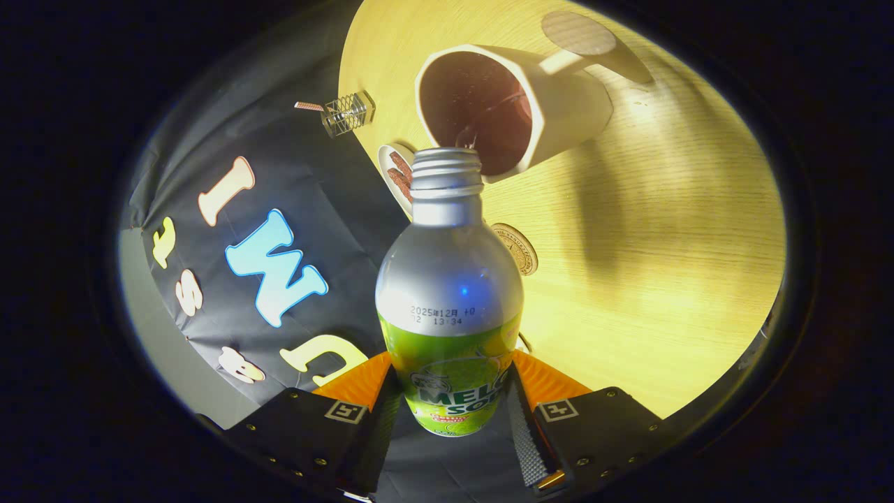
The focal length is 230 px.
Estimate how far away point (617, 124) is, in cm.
11.5
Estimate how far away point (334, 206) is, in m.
0.652
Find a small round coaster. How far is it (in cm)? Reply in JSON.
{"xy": [513, 239], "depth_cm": 34.1}
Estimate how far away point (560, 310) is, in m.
0.353
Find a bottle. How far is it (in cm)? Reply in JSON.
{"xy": [448, 285], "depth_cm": 7.7}
